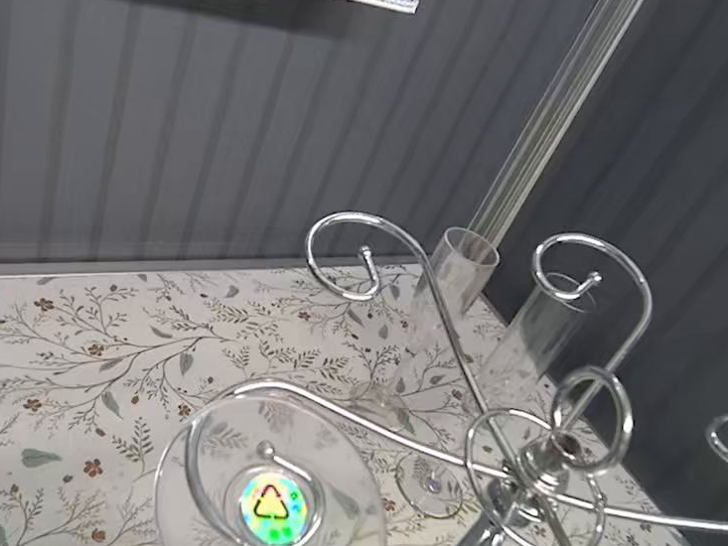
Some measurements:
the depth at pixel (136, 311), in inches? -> Pixel (136, 311) is at a depth of 27.3 inches.
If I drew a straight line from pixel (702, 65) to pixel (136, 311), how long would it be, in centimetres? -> Measured point to point, pixel (702, 65) and pixel (136, 311) are 69.2 centimetres apart.
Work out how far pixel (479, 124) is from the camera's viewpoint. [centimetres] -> The z-distance from the camera to pixel (479, 124) is 94.4 centimetres.
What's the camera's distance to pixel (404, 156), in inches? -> Looking through the camera, pixel (404, 156) is about 35.9 inches away.
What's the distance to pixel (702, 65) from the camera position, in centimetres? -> The distance from the camera to pixel (702, 65) is 84.1 centimetres.
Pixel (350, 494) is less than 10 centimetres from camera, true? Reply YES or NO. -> NO.
